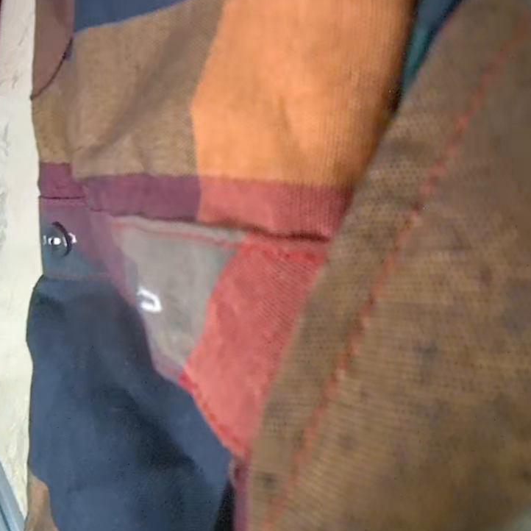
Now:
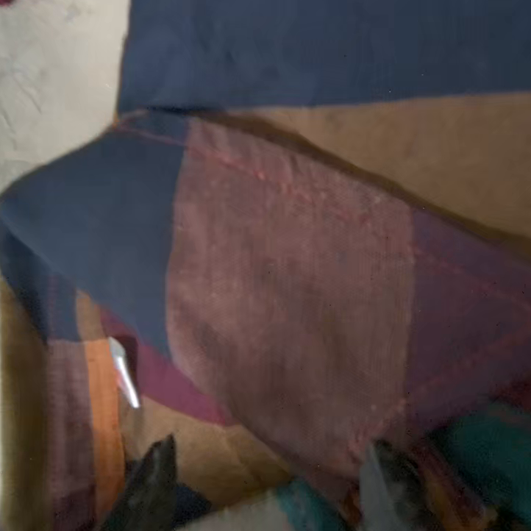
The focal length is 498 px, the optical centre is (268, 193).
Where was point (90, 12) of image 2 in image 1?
[21, 75]
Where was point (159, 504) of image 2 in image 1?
on the gripper
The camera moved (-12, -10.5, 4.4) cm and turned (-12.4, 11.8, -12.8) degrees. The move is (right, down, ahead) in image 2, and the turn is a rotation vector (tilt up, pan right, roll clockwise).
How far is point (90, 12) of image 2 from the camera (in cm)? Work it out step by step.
Same point in image 1: (21, 75)
Lens distortion: small, but non-square pixels can throw off triangulation
Estimated depth ≈ 22.5 cm
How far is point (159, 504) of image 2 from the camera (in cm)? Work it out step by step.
Same point in image 1: it moves with the camera, so can't triangulate
Estimated depth ≈ 8.1 cm
